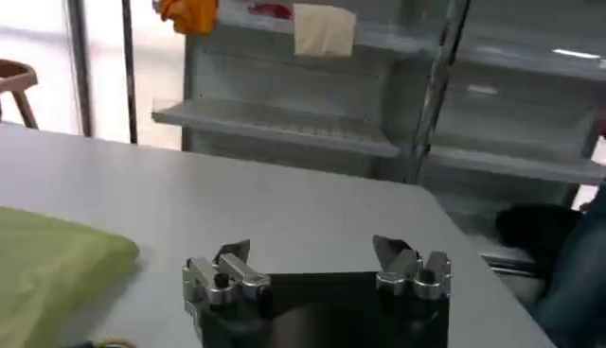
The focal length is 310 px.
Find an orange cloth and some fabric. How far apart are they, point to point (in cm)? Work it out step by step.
Orange cloth: pixel (199, 14), depth ≈ 99.5 cm
Fabric: pixel (325, 23), depth ≈ 100.2 cm
Gap across the image ≈ 40.4 cm
Depth gap = 100.2 − 99.5 = 0.7 cm
Straight-line distance = √(gap across the image² + depth gap²) = √(40.4² + 0.7²) = 40.4 cm
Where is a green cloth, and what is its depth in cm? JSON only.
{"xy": [63, 260], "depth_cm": 27.9}
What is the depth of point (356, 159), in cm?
150.9
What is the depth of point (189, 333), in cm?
23.8
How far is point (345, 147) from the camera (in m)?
1.139
